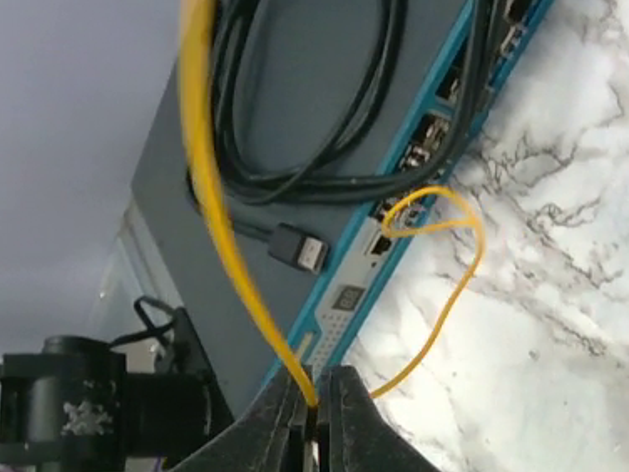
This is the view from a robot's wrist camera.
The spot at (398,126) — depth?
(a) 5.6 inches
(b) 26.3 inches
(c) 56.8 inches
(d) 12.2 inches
(d) 12.2 inches
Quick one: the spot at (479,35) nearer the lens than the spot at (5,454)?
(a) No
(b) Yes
(b) Yes
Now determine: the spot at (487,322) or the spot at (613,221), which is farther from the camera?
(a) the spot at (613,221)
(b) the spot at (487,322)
(b) the spot at (487,322)
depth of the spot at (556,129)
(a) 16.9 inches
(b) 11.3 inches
(b) 11.3 inches
